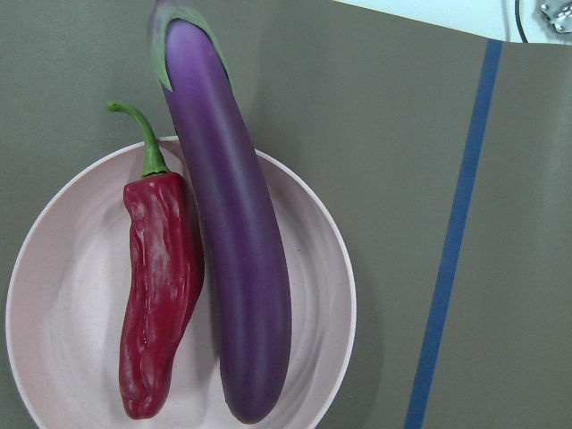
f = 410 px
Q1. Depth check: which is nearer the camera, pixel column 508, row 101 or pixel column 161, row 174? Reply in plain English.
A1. Of pixel column 508, row 101 and pixel column 161, row 174, the lower depth value goes to pixel column 161, row 174.

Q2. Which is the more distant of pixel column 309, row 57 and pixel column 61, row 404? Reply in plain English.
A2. Of pixel column 309, row 57 and pixel column 61, row 404, the more remote from the camera is pixel column 309, row 57.

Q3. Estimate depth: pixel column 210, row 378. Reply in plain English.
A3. The distance from the camera to pixel column 210, row 378 is 25.1 cm.

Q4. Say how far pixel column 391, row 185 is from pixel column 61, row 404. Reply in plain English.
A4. distance from pixel column 391, row 185 to pixel column 61, row 404 is roughly 23.7 cm

